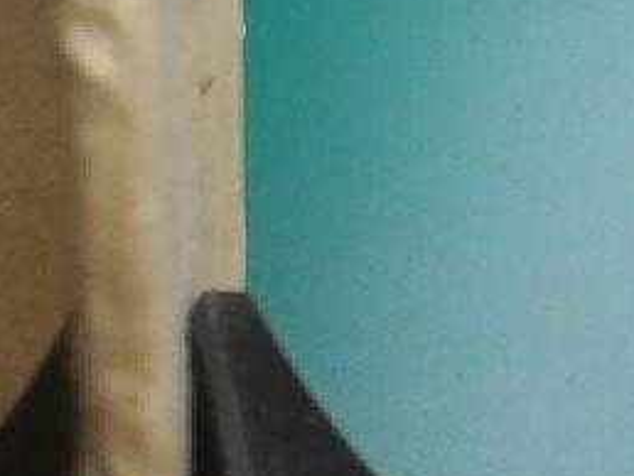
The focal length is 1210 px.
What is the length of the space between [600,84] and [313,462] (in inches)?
18.46

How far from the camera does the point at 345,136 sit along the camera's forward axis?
0.537 m

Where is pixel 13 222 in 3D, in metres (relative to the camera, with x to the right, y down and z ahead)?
(-0.049, -0.002, 0.195)

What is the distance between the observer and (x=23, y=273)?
19.7 cm

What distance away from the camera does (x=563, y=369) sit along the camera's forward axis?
1.594ft

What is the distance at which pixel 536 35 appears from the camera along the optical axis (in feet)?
1.809

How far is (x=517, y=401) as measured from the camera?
48.2cm

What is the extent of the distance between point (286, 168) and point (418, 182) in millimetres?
57

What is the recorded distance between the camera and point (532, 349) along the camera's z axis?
490mm

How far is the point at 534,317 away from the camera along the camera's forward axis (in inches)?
19.50

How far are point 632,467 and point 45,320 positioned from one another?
0.317 metres

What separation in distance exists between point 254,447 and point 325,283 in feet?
1.367

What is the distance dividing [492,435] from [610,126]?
0.142 metres

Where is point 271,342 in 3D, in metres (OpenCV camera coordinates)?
(-0.004, 0.009, 0.109)

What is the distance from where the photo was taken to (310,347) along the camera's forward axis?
49.9 centimetres

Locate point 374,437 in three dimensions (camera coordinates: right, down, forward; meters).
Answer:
(0.020, 0.074, 0.480)

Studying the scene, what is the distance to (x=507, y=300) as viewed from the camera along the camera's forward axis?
0.500m

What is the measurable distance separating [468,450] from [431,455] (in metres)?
0.013
